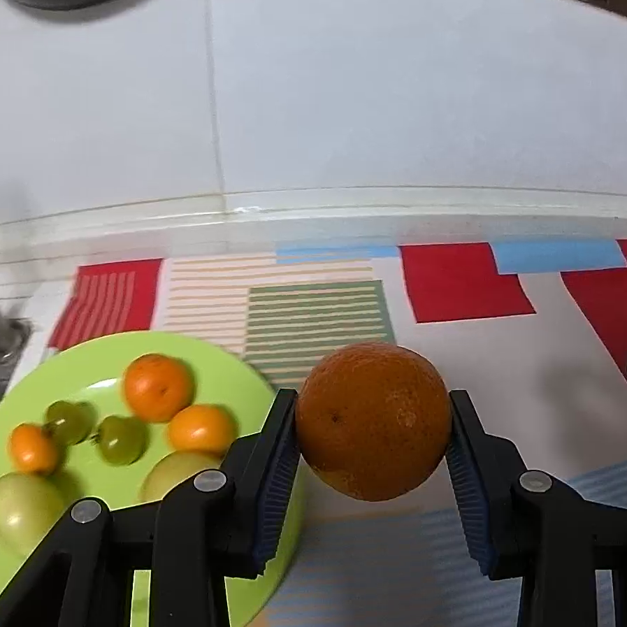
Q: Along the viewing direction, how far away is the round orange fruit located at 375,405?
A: That's 9.6 cm.
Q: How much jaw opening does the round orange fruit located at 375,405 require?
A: Best guess: 3.8 cm.
